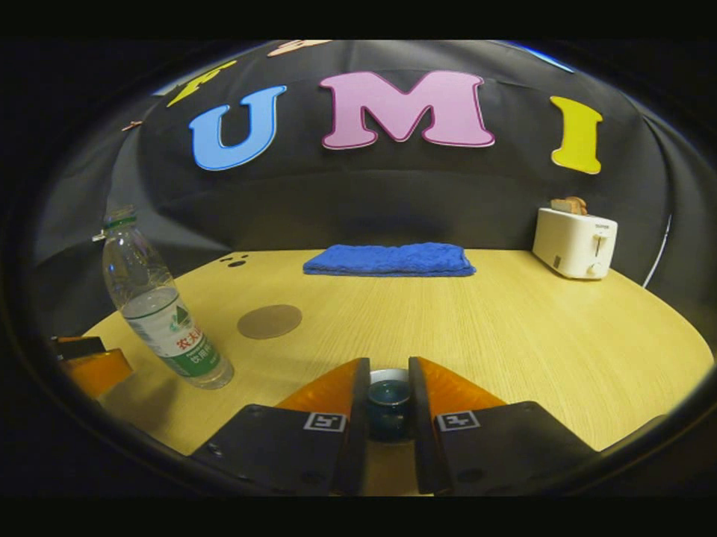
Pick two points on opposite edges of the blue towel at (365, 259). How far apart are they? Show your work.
True size ≈ 35.4 cm
Edges: (311, 259), (467, 259)
Apparent size = 467 − 311 = 156 px
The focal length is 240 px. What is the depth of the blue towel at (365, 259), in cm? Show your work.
Depth = focal length × true size / apparent size = 240 × 35.4 / 156 = 54.5 cm
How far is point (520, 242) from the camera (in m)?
0.595
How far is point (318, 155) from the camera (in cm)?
50.1
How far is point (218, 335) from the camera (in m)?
0.275
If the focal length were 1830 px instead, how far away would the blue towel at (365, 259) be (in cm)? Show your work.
Depth = focal length × true size / apparent size = 1830 × 35.4 / 156 = 415.3 cm
